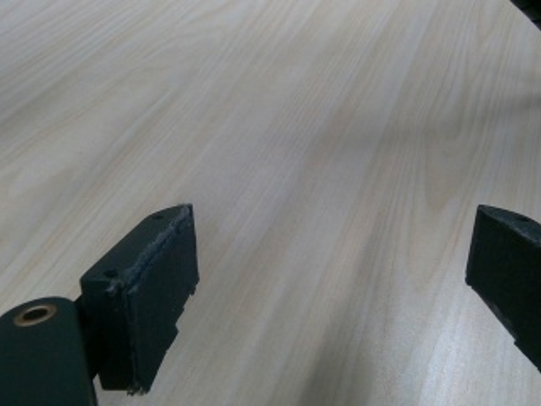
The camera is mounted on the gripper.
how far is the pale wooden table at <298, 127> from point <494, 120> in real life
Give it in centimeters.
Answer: 11.6 cm.
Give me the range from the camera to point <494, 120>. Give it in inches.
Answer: 8.1 in.
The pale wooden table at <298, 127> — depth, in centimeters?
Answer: 20.2 cm.
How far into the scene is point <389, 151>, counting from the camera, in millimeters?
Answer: 192 mm.
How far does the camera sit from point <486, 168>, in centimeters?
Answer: 18.5 cm.
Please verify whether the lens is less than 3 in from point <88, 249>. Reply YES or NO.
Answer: NO.
